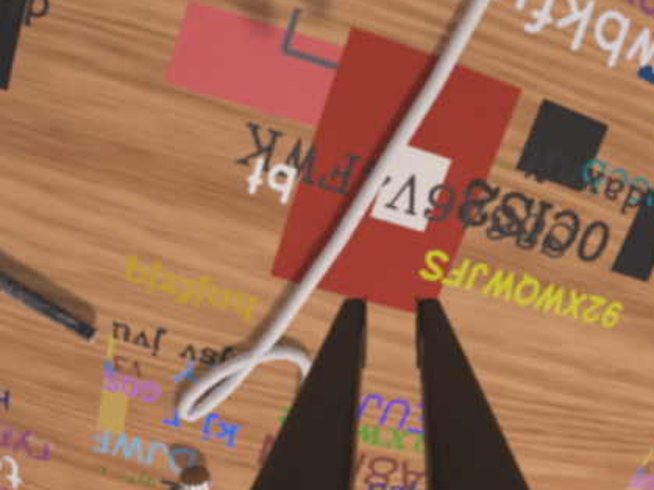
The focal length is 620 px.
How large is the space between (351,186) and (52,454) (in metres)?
0.186

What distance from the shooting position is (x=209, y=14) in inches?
7.73

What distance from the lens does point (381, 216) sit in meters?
0.225

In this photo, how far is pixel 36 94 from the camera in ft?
0.665

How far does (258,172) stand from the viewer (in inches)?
8.55

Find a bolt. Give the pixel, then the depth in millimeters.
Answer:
(28, 297), 222 millimeters

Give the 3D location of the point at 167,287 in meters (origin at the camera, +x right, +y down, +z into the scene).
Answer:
(-0.061, 0.016, 0.232)

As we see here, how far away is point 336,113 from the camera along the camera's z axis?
0.211 meters

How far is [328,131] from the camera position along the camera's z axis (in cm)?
21.3

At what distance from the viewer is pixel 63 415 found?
25.3cm

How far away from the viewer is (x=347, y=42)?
0.662 feet

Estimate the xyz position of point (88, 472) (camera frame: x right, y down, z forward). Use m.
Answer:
(-0.113, 0.105, 0.265)
